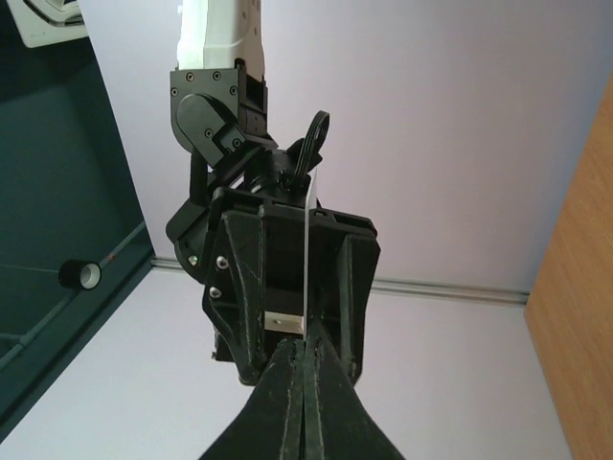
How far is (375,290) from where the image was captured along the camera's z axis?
0.899 metres

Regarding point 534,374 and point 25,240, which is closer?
point 534,374

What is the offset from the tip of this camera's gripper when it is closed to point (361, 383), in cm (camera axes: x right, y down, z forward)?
(11.0, 26.3, 61.3)

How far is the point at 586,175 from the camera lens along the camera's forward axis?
0.580 m

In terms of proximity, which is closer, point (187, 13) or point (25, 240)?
point (187, 13)

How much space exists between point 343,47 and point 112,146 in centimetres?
255.5

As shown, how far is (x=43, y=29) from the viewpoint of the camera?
5.885 feet

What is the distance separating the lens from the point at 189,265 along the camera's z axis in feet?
0.994

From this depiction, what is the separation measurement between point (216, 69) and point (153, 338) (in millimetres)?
705

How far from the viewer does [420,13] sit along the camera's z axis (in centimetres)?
59.0

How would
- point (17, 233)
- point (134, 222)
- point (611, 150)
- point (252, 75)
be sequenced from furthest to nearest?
1. point (134, 222)
2. point (17, 233)
3. point (611, 150)
4. point (252, 75)

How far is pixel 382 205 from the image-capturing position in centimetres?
79.4

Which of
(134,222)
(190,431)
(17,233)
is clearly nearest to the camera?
(190,431)

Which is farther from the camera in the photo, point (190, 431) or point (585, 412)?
point (190, 431)

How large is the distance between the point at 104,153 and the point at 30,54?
2.397ft

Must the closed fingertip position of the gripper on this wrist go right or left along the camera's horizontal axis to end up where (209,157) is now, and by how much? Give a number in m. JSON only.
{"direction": "left", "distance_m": 0.070}

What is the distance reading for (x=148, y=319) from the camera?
0.867 meters

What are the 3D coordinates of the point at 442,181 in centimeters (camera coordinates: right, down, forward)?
(27.3, -8.9, 73.3)

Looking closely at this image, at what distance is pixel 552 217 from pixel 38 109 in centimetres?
261.8

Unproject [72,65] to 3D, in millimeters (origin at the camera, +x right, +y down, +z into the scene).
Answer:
(-1471, -1028, 2363)

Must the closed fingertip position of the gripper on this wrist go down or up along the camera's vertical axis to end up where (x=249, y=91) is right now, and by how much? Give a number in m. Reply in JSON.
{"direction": "up", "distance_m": 0.140}

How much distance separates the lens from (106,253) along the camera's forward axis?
8.747 feet

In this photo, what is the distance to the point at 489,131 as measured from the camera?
65.8 centimetres

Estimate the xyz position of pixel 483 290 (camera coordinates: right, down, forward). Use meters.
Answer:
(0.408, 0.144, 0.847)

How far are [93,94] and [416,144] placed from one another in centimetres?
257.9

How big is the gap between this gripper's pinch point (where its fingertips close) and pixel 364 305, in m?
0.091

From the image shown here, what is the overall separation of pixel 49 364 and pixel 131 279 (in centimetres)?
73.2
